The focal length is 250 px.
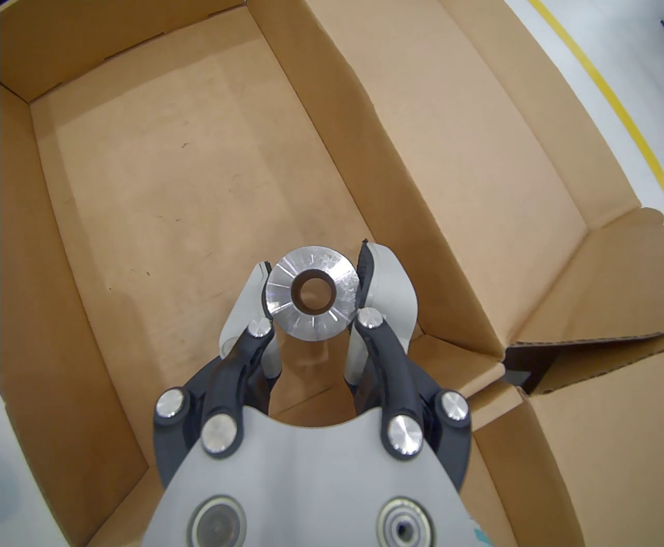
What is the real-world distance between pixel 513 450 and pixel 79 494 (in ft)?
0.731

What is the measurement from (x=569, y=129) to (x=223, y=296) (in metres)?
0.333

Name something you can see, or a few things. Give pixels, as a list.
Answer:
- silver metal bushing (312, 293)

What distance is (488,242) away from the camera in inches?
4.51

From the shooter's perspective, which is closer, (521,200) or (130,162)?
(521,200)

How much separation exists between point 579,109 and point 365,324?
30.8 centimetres

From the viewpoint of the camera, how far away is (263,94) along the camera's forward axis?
184 millimetres

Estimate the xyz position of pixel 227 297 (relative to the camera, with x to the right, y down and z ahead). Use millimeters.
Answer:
(-64, 24, 166)

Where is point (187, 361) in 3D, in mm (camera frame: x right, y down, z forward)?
(-89, 65, 160)

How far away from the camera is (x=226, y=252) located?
170mm

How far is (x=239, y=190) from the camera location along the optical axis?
175 millimetres

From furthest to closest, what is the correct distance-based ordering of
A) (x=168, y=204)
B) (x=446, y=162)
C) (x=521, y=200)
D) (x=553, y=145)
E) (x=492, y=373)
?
(x=553, y=145) → (x=168, y=204) → (x=521, y=200) → (x=446, y=162) → (x=492, y=373)

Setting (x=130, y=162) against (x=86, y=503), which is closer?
(x=86, y=503)

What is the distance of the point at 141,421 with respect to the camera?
15.4 centimetres

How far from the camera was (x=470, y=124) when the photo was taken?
14.6cm

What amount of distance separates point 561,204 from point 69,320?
380 millimetres

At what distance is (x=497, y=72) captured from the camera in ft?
0.719

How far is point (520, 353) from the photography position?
0.099 metres
